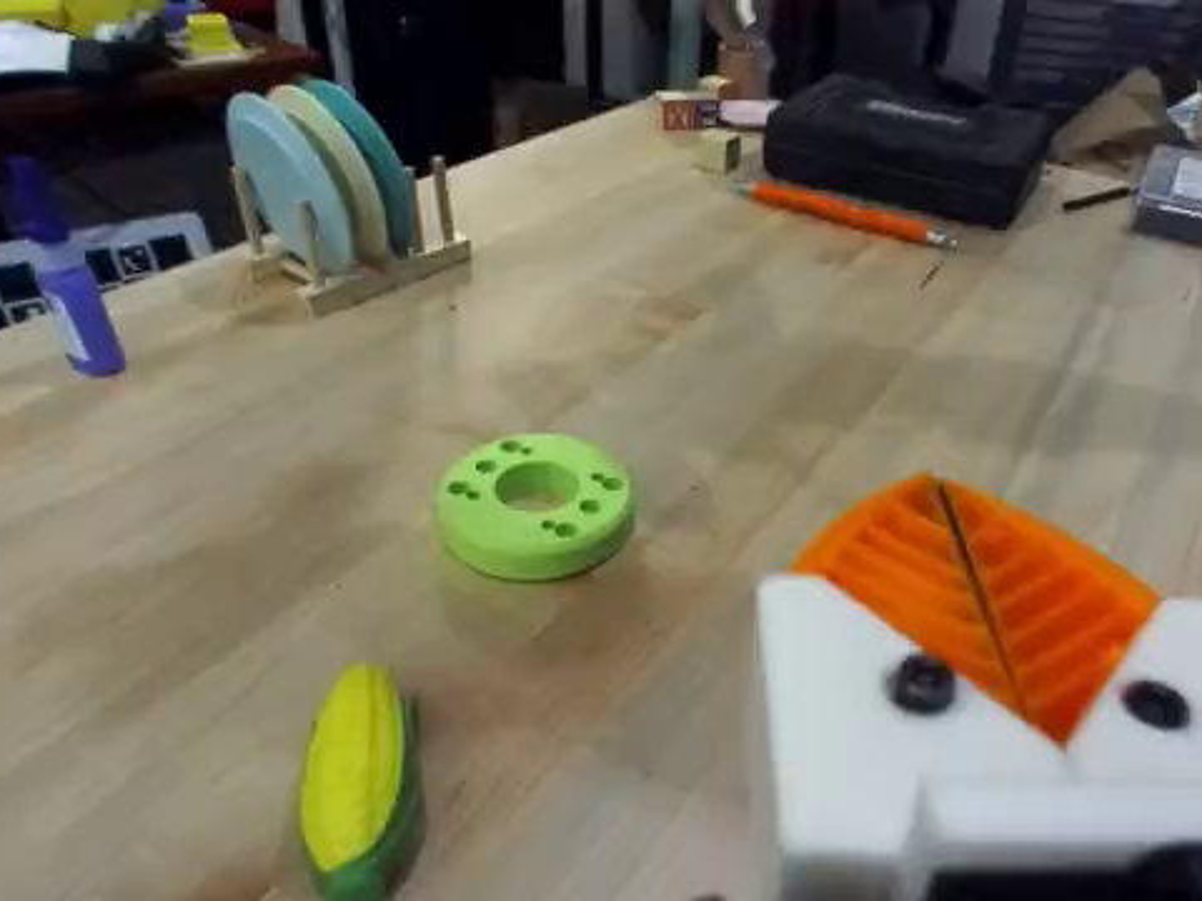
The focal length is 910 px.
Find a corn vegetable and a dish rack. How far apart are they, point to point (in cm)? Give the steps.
Corn vegetable: at (356, 769), depth ≈ 28.6 cm
Dish rack: at (336, 173), depth ≈ 54.2 cm
Gap in the image plane ≈ 29.0 cm
Depth gap = 54.2 - 28.6 = 25.6 cm
Distance = √(gap in the image plane² + depth gap²) = √(29.0² + 25.6²) = 38.7 cm
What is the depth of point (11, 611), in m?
0.366
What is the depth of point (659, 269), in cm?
66.5
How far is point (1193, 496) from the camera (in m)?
0.485
